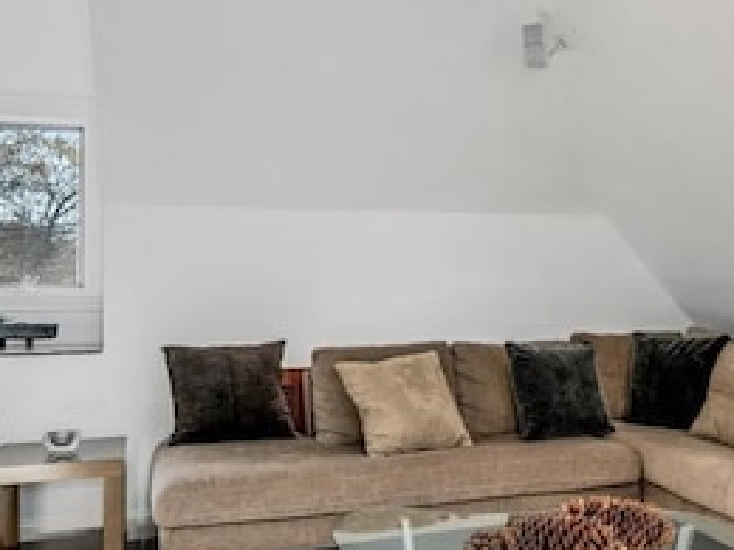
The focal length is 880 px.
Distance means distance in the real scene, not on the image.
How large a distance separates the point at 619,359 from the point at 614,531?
209cm

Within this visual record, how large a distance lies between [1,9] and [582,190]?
2923mm

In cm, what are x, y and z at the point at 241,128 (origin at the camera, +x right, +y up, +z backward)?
(-53, 65, -399)

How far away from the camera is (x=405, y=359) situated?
3979 mm

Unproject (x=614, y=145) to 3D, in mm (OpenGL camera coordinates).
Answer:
(1186, 619, -4073)

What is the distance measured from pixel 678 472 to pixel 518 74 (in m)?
1.88

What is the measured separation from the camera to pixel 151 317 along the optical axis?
426cm

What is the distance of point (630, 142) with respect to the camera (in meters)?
3.95

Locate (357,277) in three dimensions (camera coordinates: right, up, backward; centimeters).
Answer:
(-3, -1, -454)

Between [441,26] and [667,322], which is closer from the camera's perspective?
[441,26]

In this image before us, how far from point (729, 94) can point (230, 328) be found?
99.2 inches

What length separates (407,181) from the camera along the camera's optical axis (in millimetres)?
4369

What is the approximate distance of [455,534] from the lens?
107 inches

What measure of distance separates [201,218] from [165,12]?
1070 mm

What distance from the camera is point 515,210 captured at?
183 inches

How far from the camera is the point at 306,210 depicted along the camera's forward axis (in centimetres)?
440

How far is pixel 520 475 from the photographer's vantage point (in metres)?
3.62

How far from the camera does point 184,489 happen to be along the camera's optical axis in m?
3.34

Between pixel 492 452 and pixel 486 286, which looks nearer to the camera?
pixel 492 452

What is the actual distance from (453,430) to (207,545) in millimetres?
1079
